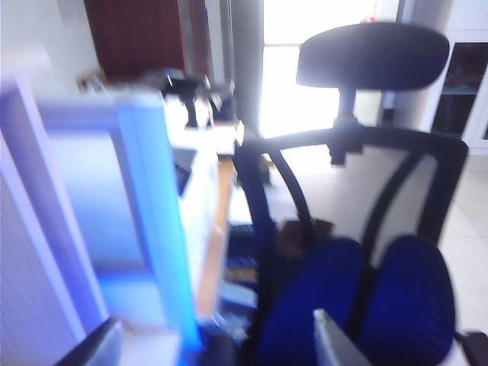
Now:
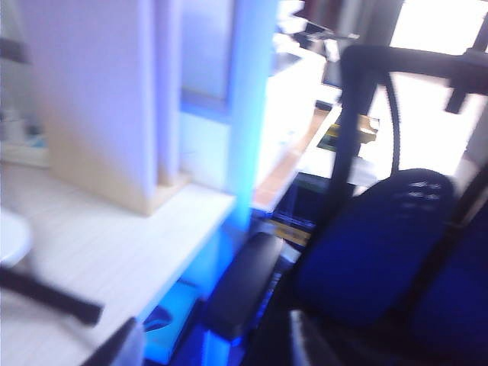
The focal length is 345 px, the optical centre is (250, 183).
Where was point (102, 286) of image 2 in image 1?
out of view
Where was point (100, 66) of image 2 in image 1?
[11, 310]
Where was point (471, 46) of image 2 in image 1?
[336, 115]
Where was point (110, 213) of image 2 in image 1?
out of view
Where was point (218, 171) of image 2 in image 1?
[157, 317]
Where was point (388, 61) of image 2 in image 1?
[273, 145]
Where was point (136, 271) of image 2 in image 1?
out of view
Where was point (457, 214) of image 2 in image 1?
[365, 257]
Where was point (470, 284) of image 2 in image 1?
[392, 315]
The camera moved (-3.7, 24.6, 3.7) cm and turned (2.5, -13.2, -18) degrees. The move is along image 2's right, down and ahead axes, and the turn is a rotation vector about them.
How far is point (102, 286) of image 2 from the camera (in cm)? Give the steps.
Match in image 1: out of view, so can't triangulate
Estimated depth ~ 41.9 cm
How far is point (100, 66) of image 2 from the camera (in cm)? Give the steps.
Match in image 1: (11, 310)
Lens distortion: small
Without the rotation = (11, 310) rotated by (-2.5, 13.2, 18) degrees = (86, 250)
Parallax in y = 250 - 66 = 184 px
Pixels from centre = 250 - 183 = 67 px
Depth = (focal length * move down - pixels from centre * move ahead) / parallax = (345 * 24.6 - 67 * 3.7) / 184 = (8487 - 247.9) / 184 = 8239.1 / 184 = 44.8 cm
